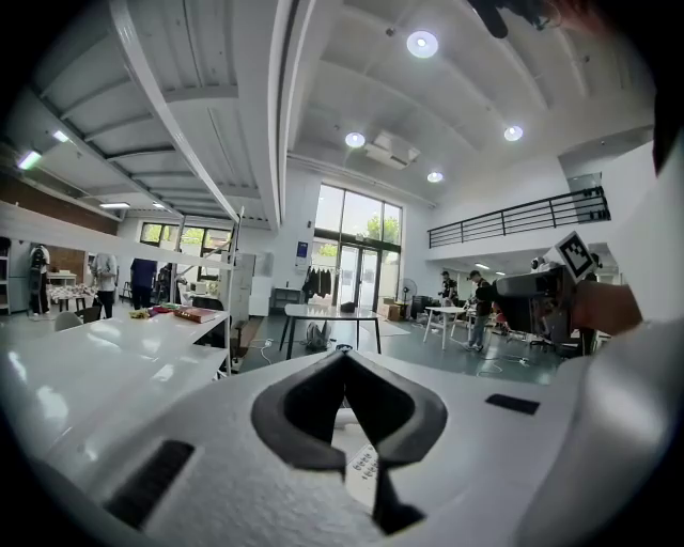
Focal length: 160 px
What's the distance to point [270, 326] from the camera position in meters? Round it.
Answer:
3.3 metres
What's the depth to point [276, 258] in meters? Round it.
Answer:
4.5 metres
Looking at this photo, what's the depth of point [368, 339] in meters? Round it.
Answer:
3.1 metres
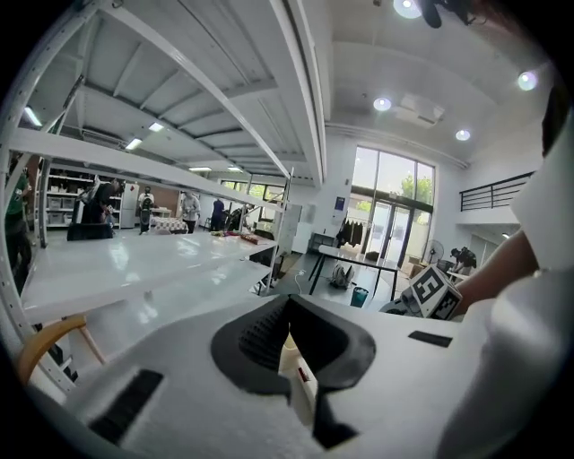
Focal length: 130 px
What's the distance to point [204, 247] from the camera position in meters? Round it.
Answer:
0.9 metres
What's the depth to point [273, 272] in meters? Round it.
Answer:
2.2 metres
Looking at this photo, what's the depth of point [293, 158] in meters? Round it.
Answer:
3.0 metres
